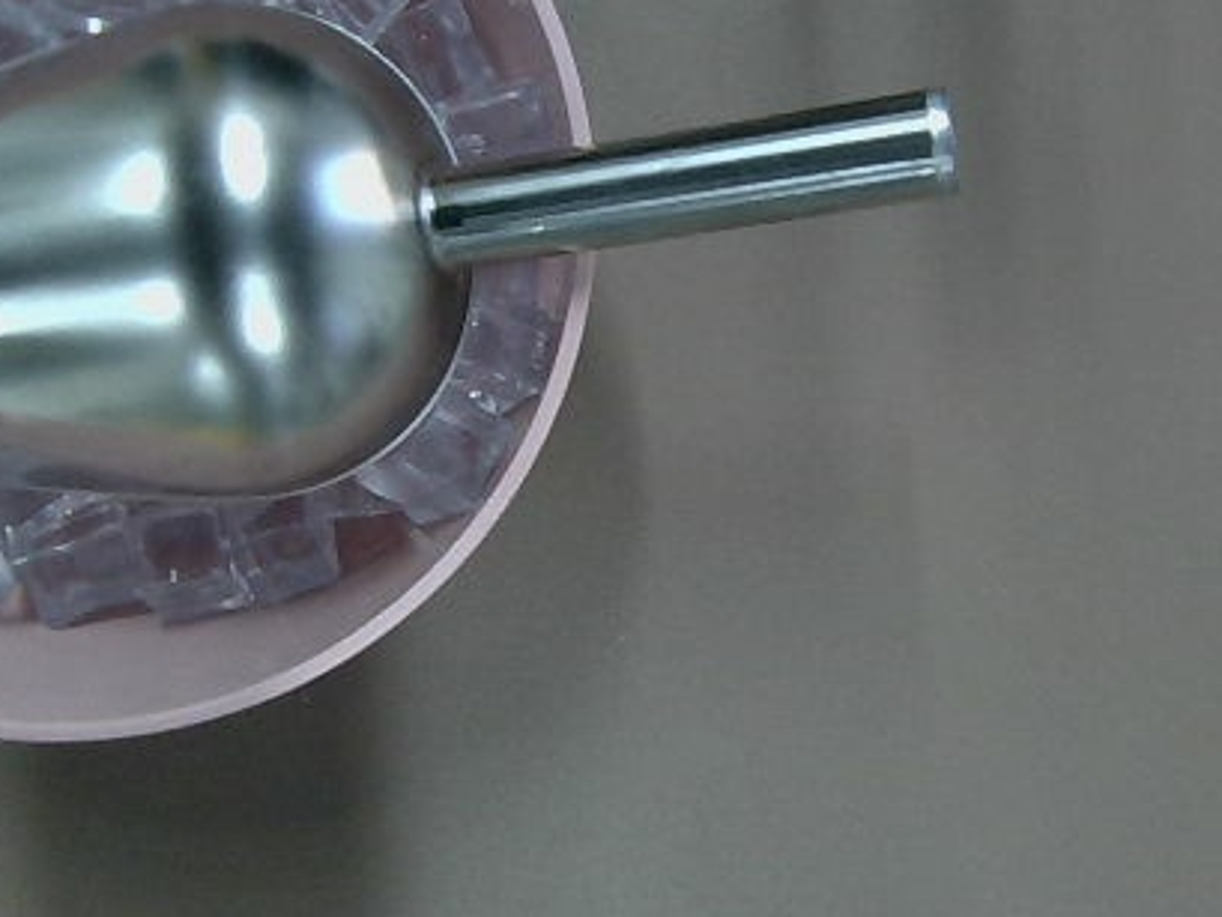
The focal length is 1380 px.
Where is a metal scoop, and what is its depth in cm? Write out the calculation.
Pixel: (156, 261)
Endpoints: (370, 52), (370, 458)
Span in the image = 458 − 52 = 406 px
Real span ≈ 7.5 cm
Depth = focal length × real span ÷ span in the image = 1380 × 7.5 ÷ 406 = 25.5 cm
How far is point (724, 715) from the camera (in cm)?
36.6
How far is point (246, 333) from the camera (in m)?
0.24
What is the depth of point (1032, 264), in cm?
36.8
